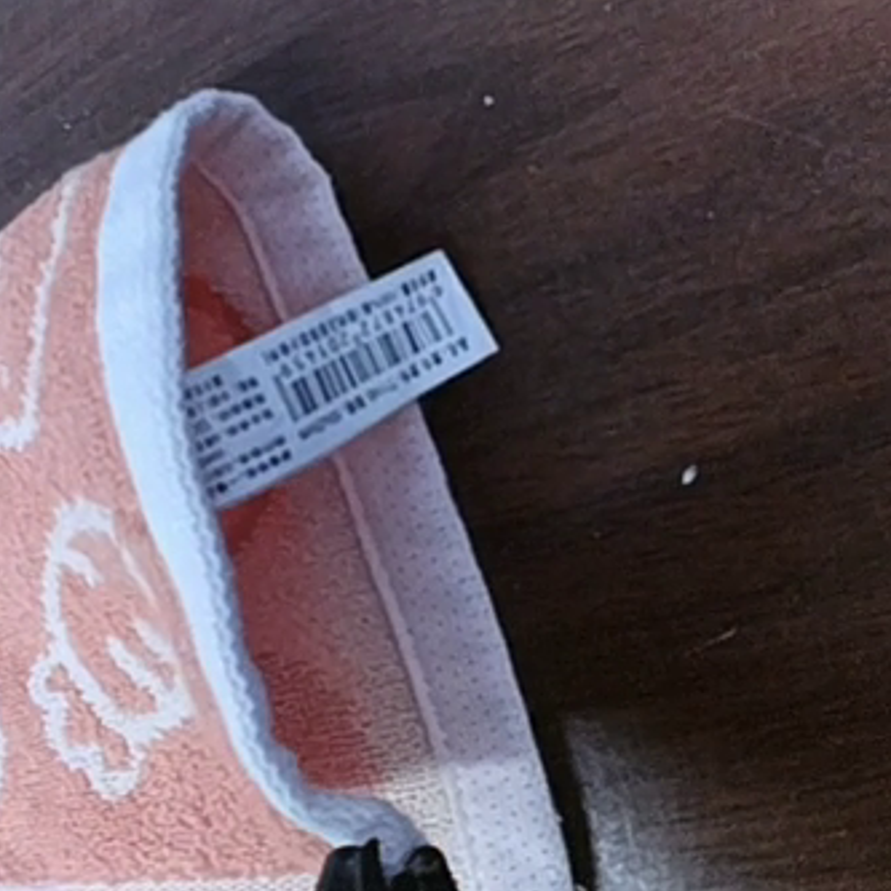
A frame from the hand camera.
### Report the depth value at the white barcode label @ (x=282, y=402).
10.3 cm.

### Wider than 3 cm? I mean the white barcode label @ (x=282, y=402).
No.

